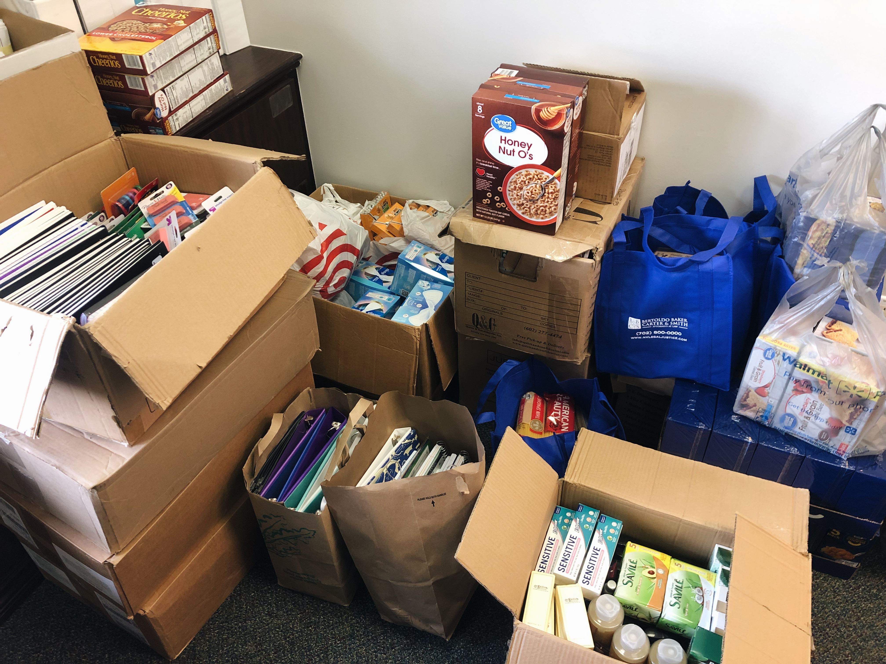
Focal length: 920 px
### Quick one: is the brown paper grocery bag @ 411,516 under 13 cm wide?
No.

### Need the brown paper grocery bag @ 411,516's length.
Approx. 42 cm.

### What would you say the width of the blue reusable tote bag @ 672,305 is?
Approx. 33 cm.

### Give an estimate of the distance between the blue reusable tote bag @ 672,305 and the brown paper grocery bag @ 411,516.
Approx. 70 cm.

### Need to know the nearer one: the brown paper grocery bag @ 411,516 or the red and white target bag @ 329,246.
The brown paper grocery bag.

